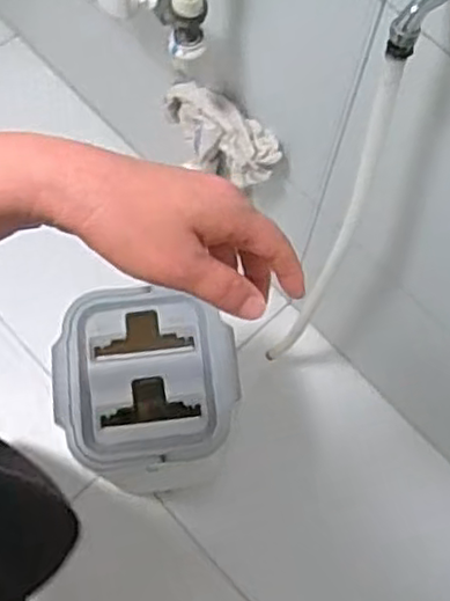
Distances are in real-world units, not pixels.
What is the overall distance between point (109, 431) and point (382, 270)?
1.348 feet

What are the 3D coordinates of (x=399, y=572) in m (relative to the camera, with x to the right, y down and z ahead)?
(0.286, 0.444, 1.258)

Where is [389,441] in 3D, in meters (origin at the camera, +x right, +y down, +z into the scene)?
(0.283, 0.243, 1.316)

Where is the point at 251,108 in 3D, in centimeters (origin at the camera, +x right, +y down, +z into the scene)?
(3.5, -25.0, 98.5)

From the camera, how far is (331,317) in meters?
1.22

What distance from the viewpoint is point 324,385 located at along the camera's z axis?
1.35m

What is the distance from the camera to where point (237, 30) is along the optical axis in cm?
88.2

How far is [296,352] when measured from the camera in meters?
1.36

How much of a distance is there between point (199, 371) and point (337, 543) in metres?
0.51

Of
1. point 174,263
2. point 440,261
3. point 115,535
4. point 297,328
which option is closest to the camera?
point 174,263

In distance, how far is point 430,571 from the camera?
1241 mm

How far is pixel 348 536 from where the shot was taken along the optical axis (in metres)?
1.30

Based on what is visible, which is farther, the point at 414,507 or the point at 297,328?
the point at 414,507

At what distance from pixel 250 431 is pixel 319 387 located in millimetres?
146

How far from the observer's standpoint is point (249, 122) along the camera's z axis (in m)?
1.00

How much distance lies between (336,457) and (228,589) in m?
0.28

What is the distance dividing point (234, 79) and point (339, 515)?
76.2 cm

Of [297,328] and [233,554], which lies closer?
[297,328]

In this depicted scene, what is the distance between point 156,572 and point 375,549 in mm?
364

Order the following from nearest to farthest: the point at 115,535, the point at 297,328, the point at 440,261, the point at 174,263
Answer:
the point at 174,263 → the point at 440,261 → the point at 297,328 → the point at 115,535

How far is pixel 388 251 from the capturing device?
39.25 inches

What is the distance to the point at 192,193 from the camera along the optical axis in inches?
14.42

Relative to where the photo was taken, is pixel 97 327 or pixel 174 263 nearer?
pixel 174 263
